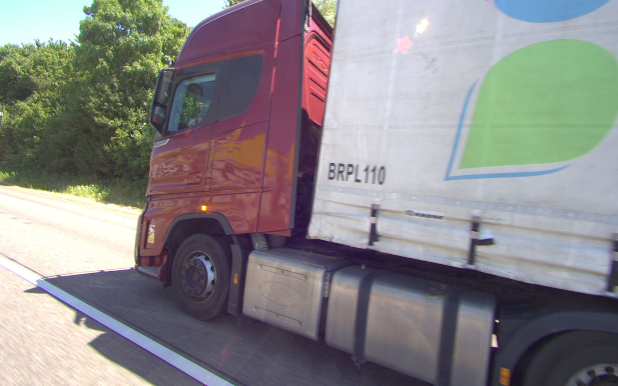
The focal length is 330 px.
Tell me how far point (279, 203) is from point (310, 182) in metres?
0.39

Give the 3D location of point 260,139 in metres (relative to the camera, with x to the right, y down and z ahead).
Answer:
(-0.51, -0.54, 3.47)

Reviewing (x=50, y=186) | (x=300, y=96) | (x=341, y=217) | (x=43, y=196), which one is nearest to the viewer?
(x=341, y=217)

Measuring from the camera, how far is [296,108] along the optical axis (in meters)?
3.30

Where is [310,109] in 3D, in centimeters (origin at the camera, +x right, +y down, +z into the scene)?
(1, -76, 315)

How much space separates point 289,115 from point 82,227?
9.24 metres

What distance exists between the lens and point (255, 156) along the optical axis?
136 inches

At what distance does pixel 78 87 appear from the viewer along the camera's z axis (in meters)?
30.0

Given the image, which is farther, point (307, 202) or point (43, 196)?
point (43, 196)

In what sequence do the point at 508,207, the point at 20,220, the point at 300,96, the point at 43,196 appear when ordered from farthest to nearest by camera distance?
the point at 43,196, the point at 20,220, the point at 300,96, the point at 508,207

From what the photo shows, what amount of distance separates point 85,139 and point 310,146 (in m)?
29.8

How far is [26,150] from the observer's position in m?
32.3

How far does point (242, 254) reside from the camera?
12.9ft

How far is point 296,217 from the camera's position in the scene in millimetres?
3133

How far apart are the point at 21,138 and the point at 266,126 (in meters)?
42.8

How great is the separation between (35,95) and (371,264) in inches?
1875

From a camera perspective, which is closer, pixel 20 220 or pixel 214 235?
pixel 214 235

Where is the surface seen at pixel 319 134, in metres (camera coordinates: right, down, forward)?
(0.10, -0.52, 3.10)

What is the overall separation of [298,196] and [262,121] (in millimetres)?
903

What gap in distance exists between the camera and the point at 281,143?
10.8 feet

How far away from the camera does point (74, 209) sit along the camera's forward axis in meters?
14.4

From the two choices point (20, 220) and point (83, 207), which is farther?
point (83, 207)

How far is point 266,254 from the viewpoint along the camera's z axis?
3.36m
